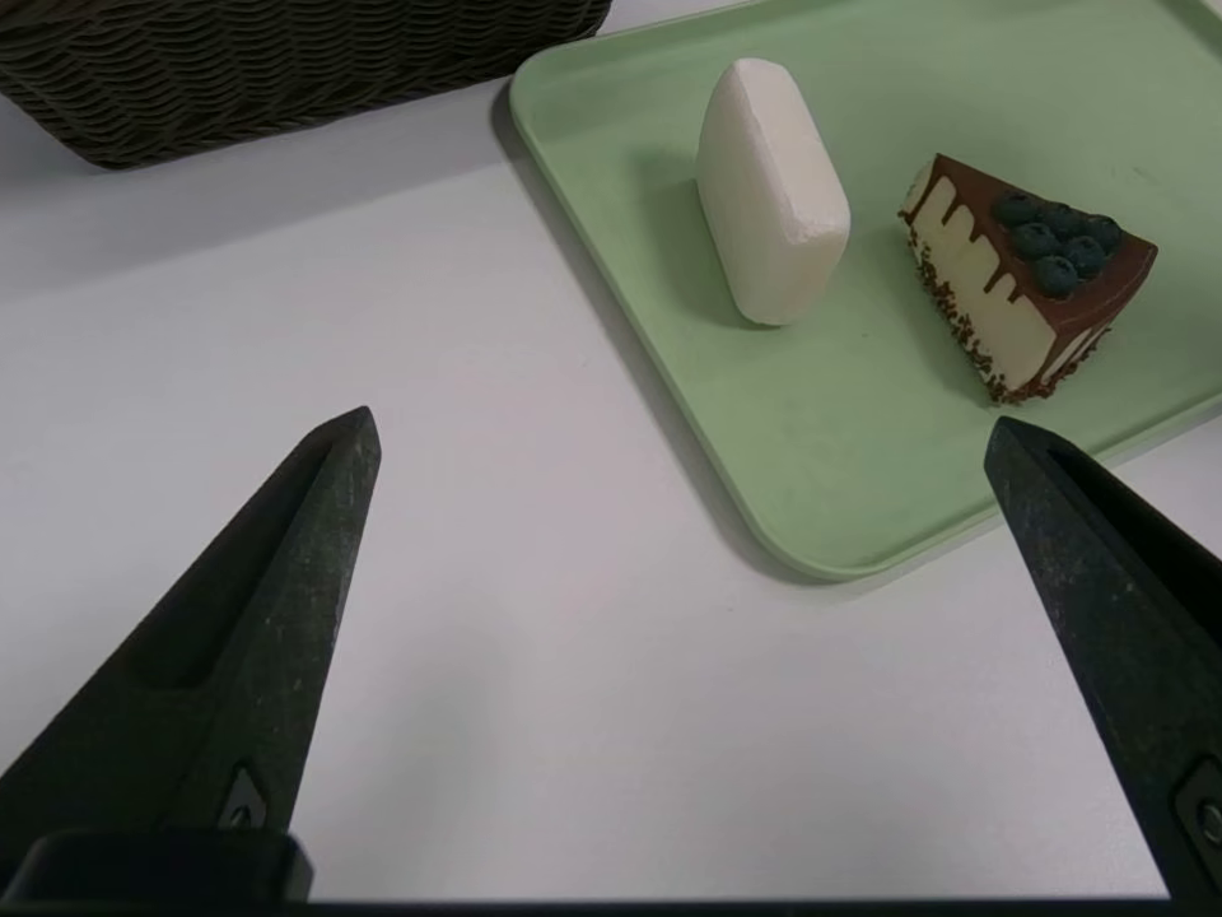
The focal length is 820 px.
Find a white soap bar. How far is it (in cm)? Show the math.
Pixel: (766, 180)
Edges: (729, 67), (809, 308)
Apparent size = √((809 − 729)² + (308 − 67)²) = 254 px
True size ≈ 9.3 cm
Distance = focal length × true size / apparent size = 820 × 9.3 / 254 = 30.0 cm
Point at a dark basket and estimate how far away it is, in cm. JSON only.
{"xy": [155, 80], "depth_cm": 28.8}
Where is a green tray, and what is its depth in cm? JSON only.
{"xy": [1106, 99], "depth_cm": 40.8}
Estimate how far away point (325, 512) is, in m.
0.100
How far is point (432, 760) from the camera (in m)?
0.243
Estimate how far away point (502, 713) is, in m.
0.251
